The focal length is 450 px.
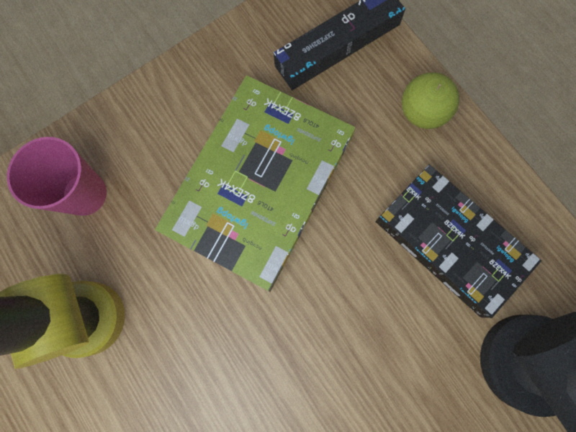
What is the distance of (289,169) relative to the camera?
58.3 centimetres

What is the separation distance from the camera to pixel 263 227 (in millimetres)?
568

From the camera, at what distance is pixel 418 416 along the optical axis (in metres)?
0.55

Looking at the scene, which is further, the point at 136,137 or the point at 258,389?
the point at 136,137

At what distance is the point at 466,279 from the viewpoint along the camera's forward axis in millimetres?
544

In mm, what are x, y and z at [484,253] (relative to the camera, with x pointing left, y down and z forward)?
(-241, 45, 550)

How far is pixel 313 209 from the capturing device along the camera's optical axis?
59.9 centimetres

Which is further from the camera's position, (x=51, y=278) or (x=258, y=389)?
(x=258, y=389)

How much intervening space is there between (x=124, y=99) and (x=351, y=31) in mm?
334

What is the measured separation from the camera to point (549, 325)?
0.48 meters

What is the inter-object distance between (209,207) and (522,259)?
0.39 meters

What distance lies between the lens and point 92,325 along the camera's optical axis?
53.3cm

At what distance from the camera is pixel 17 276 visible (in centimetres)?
59.7

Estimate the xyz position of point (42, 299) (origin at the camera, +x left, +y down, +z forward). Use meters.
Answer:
(0.247, 0.085, 0.452)

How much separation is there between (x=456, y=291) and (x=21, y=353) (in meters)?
0.49

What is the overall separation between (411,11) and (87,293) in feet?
5.24

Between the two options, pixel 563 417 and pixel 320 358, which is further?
pixel 320 358
